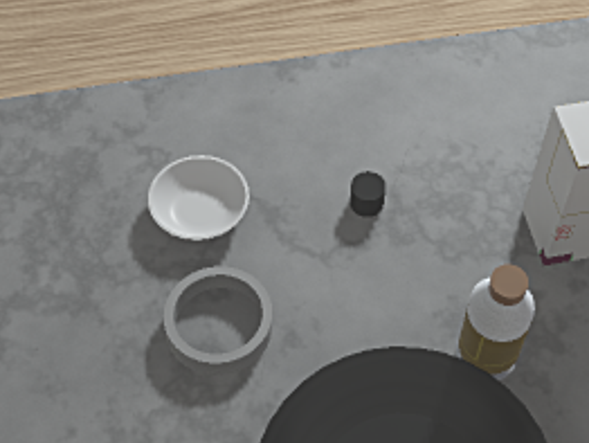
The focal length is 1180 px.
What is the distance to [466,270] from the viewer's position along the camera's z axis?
3.519 ft

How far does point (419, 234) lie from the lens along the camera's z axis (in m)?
1.09

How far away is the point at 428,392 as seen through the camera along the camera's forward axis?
3.276 ft

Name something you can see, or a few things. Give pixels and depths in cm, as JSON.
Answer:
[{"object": "cap", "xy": [367, 194], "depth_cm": 108.2}, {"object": "bottle", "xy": [497, 322], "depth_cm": 93.5}]

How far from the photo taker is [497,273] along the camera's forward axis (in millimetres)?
924

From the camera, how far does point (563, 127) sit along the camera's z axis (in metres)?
0.96
